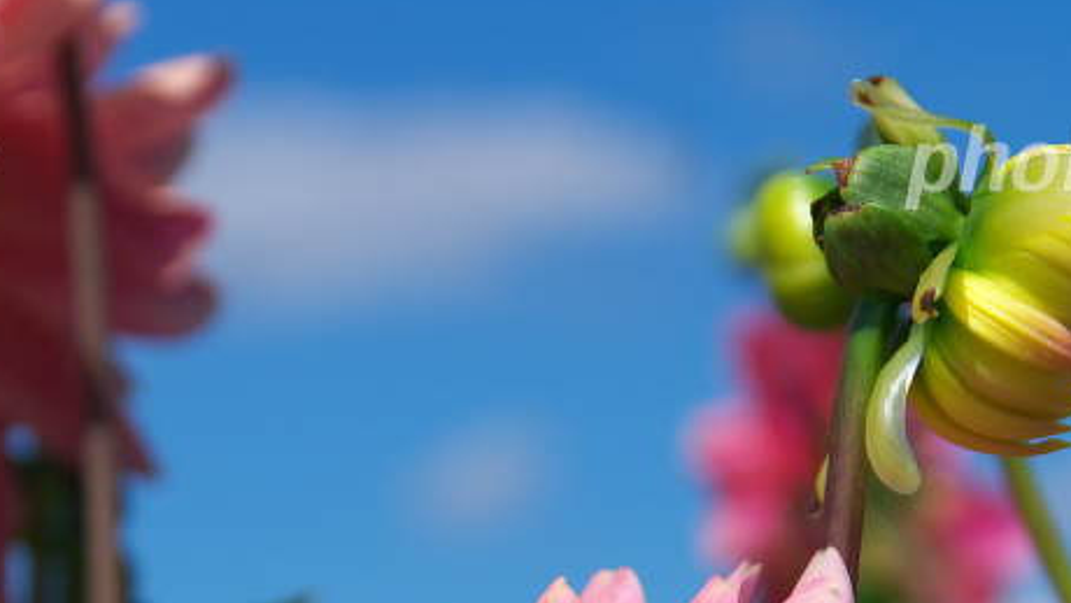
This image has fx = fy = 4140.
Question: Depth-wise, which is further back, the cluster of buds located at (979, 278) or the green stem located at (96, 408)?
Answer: green stem

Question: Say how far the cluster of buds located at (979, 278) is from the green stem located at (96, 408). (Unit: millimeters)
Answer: 289

